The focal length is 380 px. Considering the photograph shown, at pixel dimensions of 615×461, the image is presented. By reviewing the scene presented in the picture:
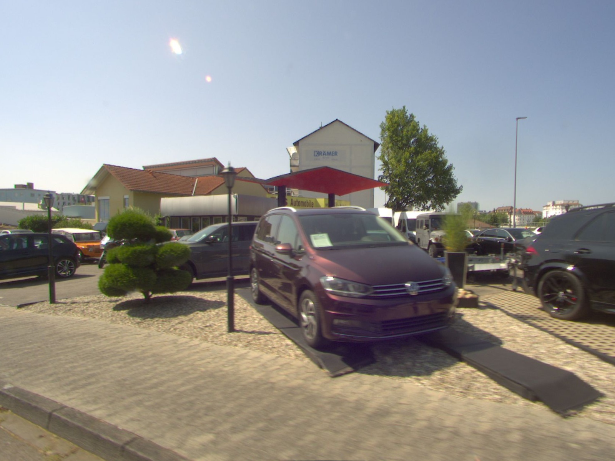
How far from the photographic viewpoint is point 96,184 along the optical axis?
35.4 meters

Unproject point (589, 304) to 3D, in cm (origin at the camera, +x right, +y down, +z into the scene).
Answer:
(415, 105, 537)

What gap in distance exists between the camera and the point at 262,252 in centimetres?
644

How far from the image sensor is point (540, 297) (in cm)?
615

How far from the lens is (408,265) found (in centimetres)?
418

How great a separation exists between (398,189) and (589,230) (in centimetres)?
4253

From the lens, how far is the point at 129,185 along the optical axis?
104 ft

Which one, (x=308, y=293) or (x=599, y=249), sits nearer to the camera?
(x=308, y=293)

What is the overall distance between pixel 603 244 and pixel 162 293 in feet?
23.5

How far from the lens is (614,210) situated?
5298mm

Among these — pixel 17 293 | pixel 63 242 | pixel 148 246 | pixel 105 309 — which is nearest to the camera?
pixel 148 246

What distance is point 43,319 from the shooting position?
6791mm

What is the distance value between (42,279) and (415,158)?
42.0 meters

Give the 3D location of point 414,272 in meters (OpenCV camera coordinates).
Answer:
(1.15, 0.43, 4.01)

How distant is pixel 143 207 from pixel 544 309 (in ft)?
107

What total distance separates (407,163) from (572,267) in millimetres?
43021

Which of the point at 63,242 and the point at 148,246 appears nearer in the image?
the point at 148,246

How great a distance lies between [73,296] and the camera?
8.80 metres

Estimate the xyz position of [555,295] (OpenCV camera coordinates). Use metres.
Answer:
(3.96, 0.99, 5.83)

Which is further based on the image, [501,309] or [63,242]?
[63,242]

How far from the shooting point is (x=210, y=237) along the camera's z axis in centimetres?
1022

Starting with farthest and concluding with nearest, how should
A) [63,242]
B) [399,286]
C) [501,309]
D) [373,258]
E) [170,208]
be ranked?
[170,208] → [63,242] → [501,309] → [373,258] → [399,286]

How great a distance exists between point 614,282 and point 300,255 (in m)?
4.29
